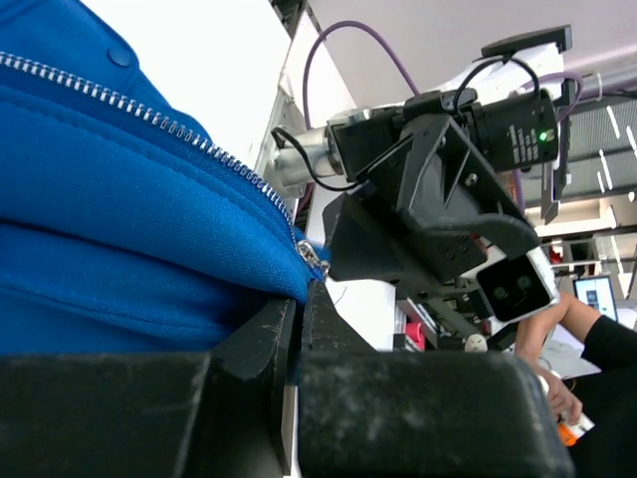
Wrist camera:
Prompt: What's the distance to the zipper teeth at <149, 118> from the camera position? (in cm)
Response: Roughly 10.3 centimetres from the viewpoint.

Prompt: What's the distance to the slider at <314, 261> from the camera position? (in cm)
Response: Roughly 15.6 centimetres from the viewpoint.

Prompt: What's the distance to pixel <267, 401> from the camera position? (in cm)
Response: Roughly 6.9 centimetres from the viewpoint.

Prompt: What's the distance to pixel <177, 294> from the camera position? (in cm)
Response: Roughly 11.7 centimetres from the viewpoint.

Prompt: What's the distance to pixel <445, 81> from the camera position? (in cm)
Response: Roughly 72.8 centimetres from the viewpoint.

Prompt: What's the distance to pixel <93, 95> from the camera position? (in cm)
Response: Roughly 9.6 centimetres from the viewpoint.

